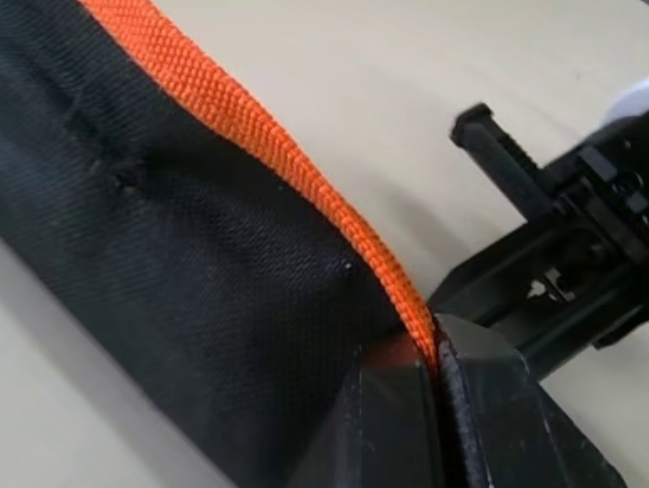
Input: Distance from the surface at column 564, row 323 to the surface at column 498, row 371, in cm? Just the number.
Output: 8.7
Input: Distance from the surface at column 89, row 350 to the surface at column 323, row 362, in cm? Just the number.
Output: 6.0
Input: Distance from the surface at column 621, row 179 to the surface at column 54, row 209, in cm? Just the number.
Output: 12.3
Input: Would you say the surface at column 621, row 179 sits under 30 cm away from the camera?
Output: yes
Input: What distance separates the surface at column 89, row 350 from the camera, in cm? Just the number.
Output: 13.8
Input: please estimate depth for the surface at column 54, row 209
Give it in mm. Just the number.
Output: 130
